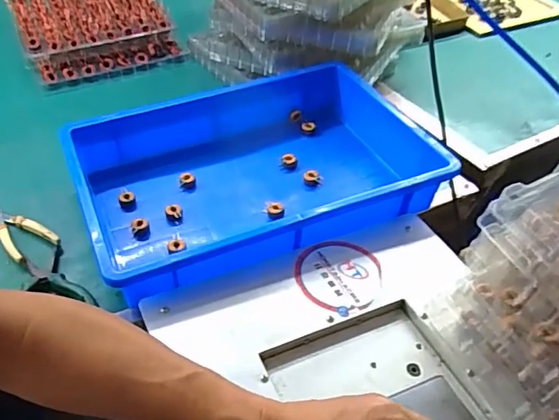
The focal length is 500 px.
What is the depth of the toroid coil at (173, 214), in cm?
65.5
